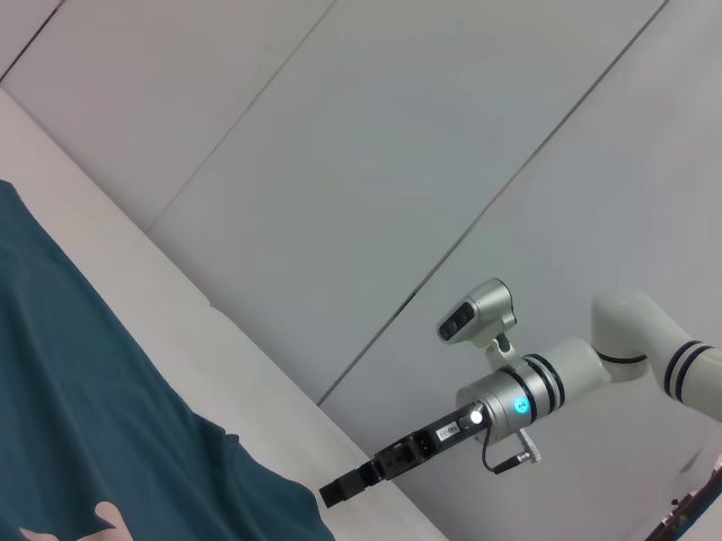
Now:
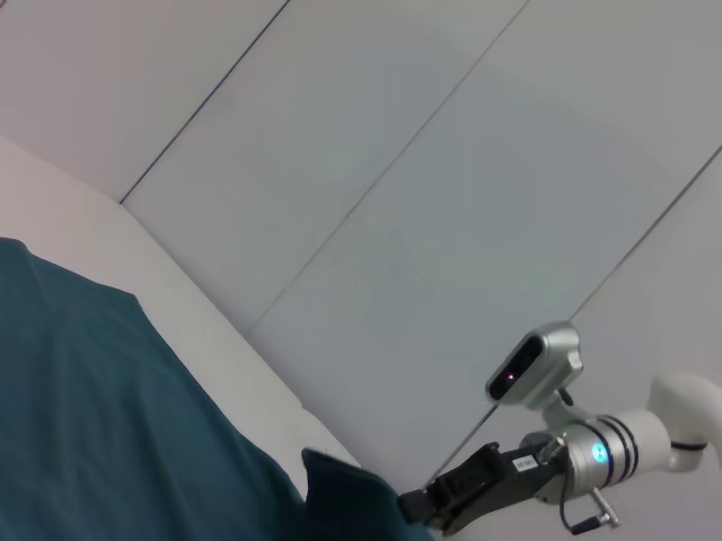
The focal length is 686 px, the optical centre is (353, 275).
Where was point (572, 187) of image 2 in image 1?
[491, 74]
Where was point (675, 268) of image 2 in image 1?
[588, 159]
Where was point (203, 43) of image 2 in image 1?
out of view
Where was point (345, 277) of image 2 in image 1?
[254, 169]
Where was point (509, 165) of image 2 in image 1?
[427, 48]
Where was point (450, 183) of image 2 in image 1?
[365, 67]
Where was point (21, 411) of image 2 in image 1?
out of view
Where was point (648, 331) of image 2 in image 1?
[559, 223]
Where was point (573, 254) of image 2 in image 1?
[489, 144]
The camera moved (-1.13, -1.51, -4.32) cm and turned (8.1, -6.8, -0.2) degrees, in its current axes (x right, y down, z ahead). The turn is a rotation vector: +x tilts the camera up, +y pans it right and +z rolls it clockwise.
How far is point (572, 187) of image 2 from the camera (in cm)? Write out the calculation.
Match in image 1: (491, 74)
Lens distortion: small
Corrected for the turn = (491, 74) rotated by (-8.1, 6.8, 0.2) degrees = (573, 172)
Shift in y = 172 - 187 = -15 px
Pixels from centre = 172 - 275 = -103 px
Depth = (focal length * move down - pixels from centre * move ahead) / shift = (686 * (-1.51) - (-103) * (-4.32)) / (-15) = (-1035.86 - 444.96) / (-15) = -1480.82 / (-15) = 98.7 cm
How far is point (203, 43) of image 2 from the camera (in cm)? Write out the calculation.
Match in image 1: out of view, so can't triangulate
Estimated depth ≈ 123.3 cm
